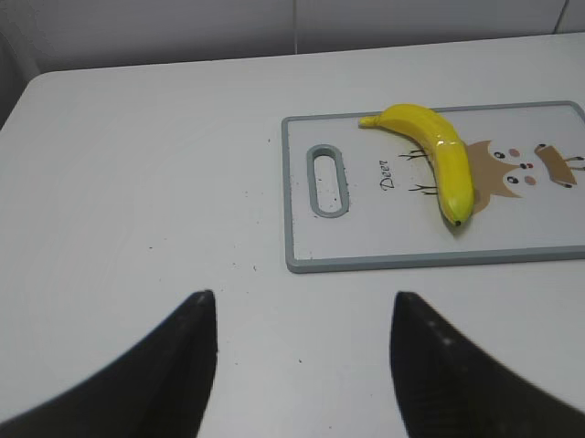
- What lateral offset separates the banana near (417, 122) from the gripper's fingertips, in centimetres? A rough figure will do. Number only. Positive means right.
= +13
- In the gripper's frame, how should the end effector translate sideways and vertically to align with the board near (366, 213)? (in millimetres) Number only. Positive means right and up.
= (+67, -91)
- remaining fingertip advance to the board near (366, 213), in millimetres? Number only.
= 314
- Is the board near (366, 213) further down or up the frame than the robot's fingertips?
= up
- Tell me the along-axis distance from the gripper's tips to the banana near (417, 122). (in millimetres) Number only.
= 393
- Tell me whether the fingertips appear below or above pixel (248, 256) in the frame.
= below
